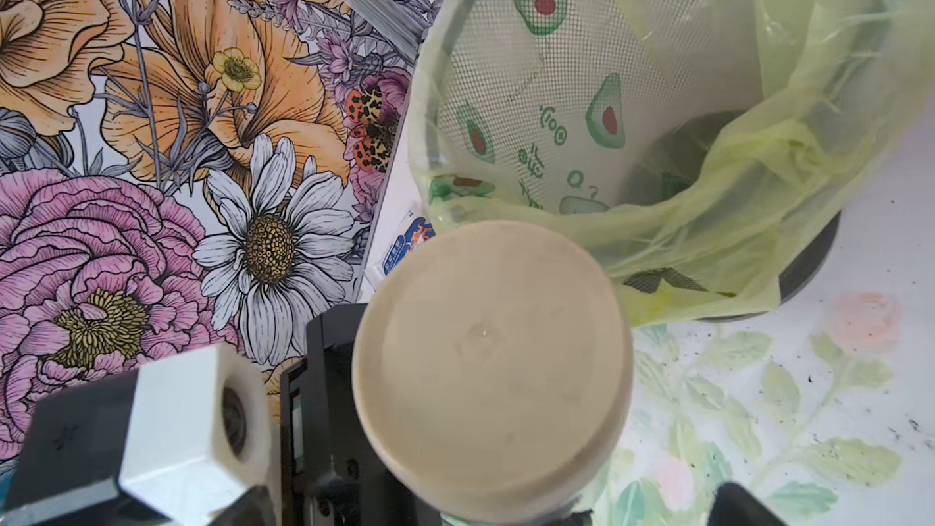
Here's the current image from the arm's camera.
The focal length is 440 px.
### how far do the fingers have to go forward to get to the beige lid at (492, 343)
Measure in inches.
1.4in

